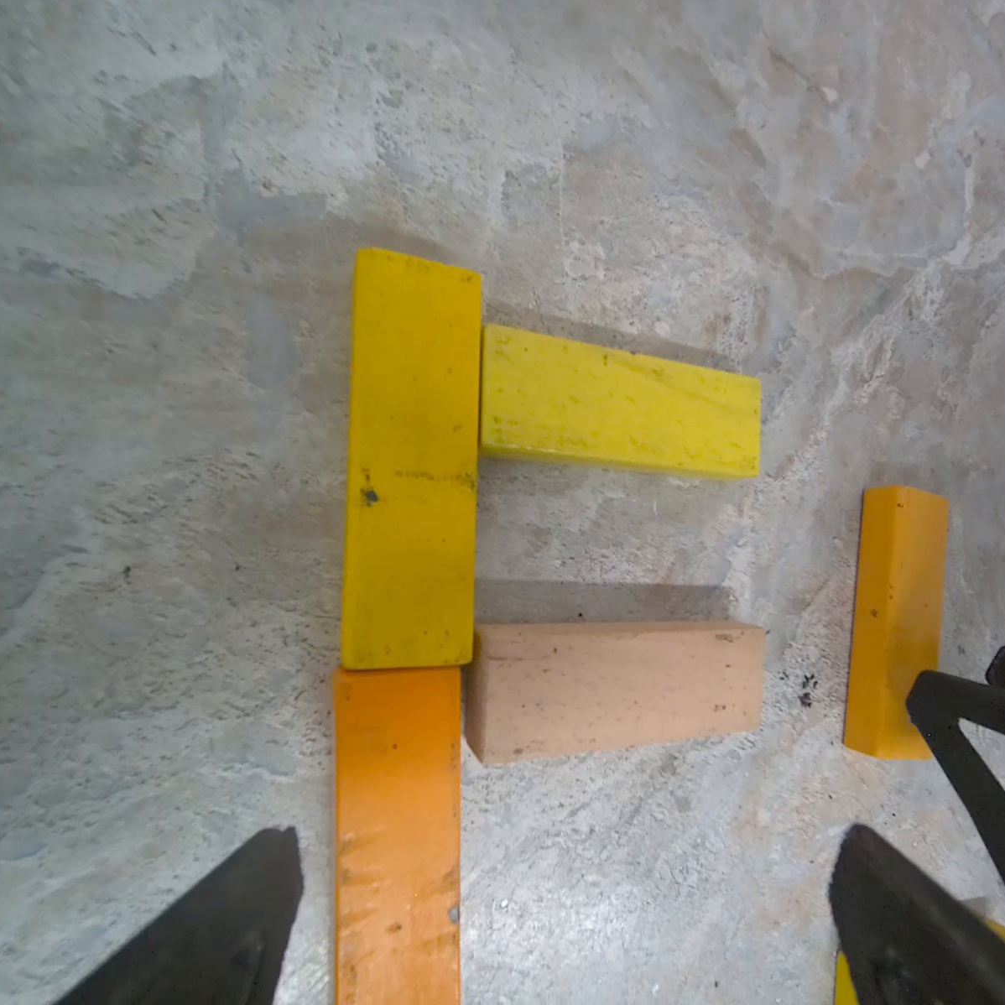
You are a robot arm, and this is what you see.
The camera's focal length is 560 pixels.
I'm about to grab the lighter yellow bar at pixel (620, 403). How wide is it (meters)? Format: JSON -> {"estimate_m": 0.029}
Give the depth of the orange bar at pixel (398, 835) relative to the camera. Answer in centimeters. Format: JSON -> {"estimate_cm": 12.7}
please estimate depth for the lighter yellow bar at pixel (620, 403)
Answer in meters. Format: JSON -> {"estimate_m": 0.150}
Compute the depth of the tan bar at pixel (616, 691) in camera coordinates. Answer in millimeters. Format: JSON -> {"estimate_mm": 147}
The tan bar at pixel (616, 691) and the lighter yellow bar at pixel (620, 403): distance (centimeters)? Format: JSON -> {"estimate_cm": 7.1}
